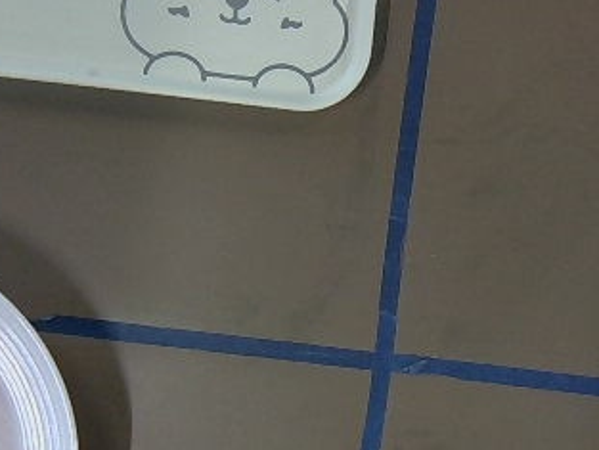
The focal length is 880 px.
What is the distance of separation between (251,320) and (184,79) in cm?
13.1

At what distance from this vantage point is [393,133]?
0.471m

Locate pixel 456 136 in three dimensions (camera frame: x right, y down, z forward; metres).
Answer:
(0.084, -0.047, 0.469)

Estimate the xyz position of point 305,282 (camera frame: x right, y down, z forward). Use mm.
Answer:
(3, 31, 475)

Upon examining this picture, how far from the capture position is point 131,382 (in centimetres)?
48.0

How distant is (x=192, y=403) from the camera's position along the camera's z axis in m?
0.479

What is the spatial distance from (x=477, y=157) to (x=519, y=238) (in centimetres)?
4.9

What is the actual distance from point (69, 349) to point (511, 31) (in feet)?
0.950

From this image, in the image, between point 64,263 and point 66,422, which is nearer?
point 66,422

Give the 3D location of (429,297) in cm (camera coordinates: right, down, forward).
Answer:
(7.0, 3.9, 47.1)

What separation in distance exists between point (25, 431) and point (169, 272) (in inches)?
4.23

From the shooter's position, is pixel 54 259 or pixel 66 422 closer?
pixel 66 422

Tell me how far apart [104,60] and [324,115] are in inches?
4.62

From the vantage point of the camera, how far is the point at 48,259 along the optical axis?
1.581ft

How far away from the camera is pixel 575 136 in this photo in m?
0.466

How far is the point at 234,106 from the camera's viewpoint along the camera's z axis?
47.5 centimetres

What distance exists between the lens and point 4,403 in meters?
0.463

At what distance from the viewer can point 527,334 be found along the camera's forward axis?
46.9 centimetres

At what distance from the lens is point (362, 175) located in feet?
1.549

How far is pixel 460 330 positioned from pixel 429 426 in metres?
0.055
